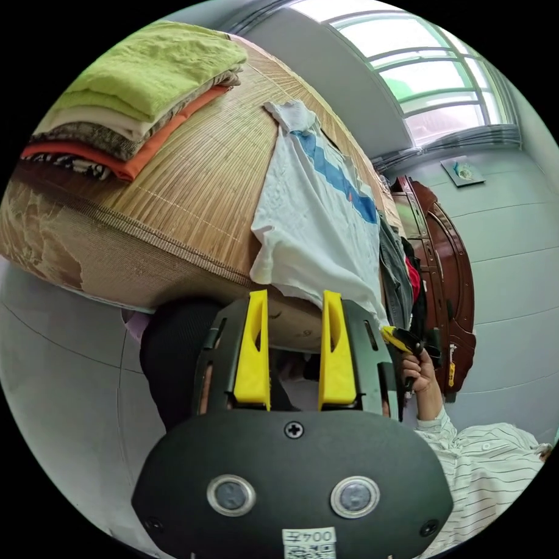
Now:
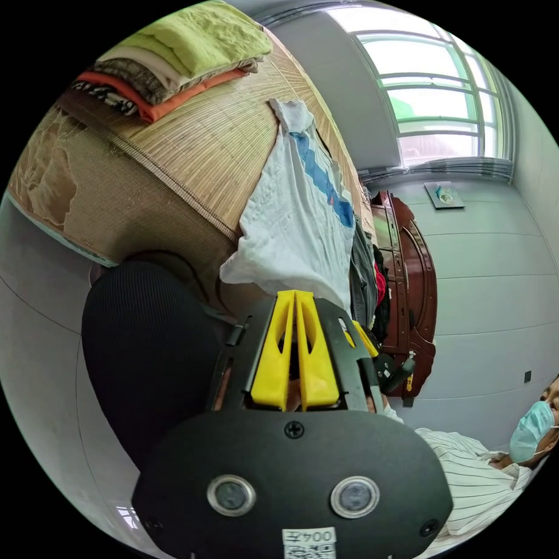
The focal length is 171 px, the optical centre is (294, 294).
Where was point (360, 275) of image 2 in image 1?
[392, 275]
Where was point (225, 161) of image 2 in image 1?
[227, 199]
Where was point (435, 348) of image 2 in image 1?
[475, 338]
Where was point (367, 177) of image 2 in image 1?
[382, 165]
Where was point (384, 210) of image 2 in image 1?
[405, 196]
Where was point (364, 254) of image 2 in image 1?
[394, 251]
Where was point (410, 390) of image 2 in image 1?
[452, 385]
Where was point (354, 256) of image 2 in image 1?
[383, 255]
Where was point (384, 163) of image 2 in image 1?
[396, 147]
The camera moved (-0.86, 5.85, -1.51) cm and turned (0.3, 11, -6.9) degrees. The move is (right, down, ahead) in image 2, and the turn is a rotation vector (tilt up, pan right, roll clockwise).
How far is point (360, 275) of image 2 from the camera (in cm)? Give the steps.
In image 1: (392, 275)
Lens distortion: too large to triangulate
Depth by eye ~ 79.3 cm
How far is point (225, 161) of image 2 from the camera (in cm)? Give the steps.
In image 1: (227, 199)
Lens distortion: too large to triangulate
Depth by eye ~ 20.1 cm
